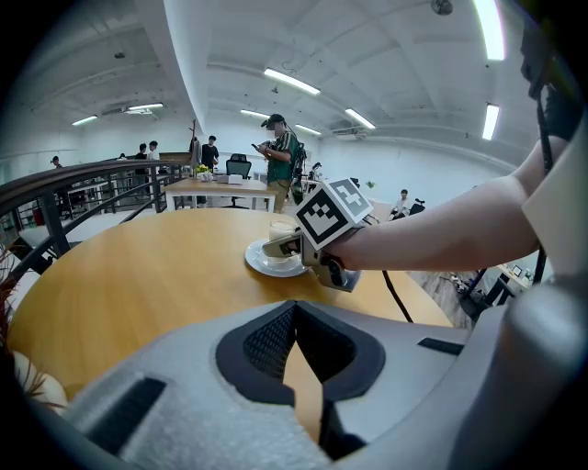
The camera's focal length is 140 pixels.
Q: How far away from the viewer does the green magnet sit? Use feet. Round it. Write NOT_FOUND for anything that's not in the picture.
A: NOT_FOUND
